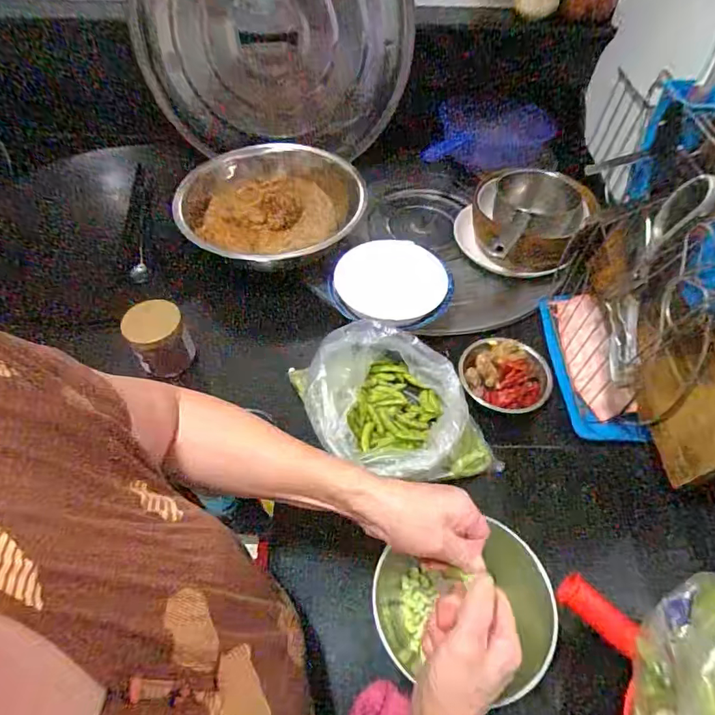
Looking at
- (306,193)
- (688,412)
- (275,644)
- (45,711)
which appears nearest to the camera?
(45,711)

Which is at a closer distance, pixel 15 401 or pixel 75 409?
pixel 15 401

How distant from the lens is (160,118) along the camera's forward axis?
1.032 metres

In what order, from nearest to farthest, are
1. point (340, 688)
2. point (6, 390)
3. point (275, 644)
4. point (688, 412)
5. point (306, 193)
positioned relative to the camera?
point (6, 390), point (275, 644), point (340, 688), point (688, 412), point (306, 193)

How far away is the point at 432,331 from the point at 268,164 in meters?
0.481

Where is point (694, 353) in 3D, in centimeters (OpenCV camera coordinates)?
(38.6, -0.5, 53.4)

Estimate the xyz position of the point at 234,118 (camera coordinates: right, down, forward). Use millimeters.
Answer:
(-277, -539, 1053)

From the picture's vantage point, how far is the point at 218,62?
95.4 cm

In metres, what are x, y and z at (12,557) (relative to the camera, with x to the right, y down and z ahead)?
(-0.144, 0.083, 0.194)

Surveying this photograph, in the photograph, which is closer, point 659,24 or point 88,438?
point 88,438

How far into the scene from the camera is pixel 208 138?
3.568 feet

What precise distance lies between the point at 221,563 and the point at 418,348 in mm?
418

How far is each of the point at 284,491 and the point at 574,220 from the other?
2.080ft

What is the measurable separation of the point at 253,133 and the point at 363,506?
99.1cm

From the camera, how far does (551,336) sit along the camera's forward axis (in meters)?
0.753

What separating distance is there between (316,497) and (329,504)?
1.2cm

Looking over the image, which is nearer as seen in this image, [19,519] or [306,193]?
[19,519]

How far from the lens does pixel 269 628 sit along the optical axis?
357mm

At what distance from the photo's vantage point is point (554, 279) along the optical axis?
0.781 meters

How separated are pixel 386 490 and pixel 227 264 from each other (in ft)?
1.883

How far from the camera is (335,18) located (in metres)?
0.946

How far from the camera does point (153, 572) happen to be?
25.6cm

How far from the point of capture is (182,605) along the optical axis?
26.5 centimetres
